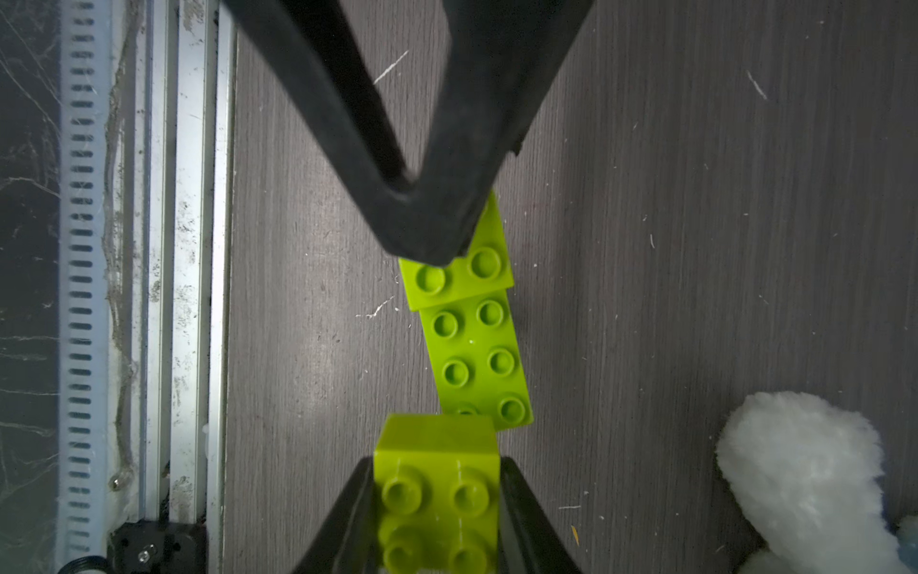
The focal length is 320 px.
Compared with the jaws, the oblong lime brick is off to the right.
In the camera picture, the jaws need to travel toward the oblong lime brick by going up.
